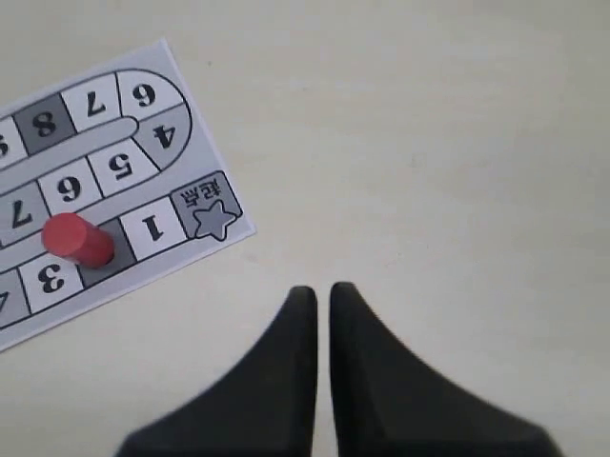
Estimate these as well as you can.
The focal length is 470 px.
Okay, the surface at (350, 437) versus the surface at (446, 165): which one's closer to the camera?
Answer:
surface at (350, 437)
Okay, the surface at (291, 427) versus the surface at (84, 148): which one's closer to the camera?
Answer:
surface at (291, 427)
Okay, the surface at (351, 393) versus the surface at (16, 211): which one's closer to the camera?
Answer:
surface at (351, 393)
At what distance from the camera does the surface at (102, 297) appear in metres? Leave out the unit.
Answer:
0.396
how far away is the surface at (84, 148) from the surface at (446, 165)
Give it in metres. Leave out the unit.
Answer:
0.331
